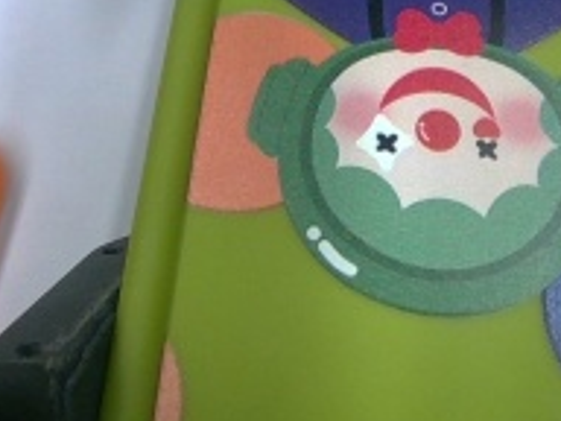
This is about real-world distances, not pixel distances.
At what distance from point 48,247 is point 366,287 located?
12.3cm

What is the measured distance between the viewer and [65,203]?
0.17 m

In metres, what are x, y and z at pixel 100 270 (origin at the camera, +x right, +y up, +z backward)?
(-0.020, -0.007, -0.074)

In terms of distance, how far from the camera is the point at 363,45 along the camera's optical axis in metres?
0.07

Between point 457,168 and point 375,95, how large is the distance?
13mm

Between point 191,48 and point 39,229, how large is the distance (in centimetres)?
10.9

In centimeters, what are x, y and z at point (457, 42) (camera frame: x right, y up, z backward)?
(2.1, 2.0, -7.3)

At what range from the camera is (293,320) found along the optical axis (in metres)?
0.06

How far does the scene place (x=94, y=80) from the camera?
18.6cm

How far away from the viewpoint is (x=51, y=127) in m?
0.18

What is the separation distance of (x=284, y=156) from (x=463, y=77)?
22 millimetres

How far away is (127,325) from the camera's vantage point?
0.211ft

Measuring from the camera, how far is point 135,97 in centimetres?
18.3

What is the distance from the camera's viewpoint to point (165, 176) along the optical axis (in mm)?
70

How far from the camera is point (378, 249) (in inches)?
2.55

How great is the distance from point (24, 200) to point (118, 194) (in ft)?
0.08

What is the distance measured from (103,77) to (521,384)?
156 millimetres

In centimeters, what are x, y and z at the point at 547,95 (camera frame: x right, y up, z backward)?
(3.0, 1.3, -6.9)
